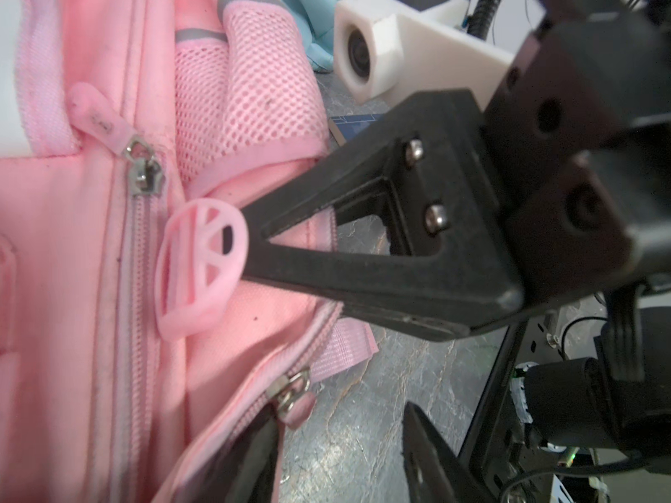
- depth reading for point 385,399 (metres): 0.205
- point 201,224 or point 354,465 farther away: point 354,465
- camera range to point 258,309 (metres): 0.084
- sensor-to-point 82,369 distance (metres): 0.079
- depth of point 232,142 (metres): 0.096
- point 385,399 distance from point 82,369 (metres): 0.179
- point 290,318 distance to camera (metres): 0.083
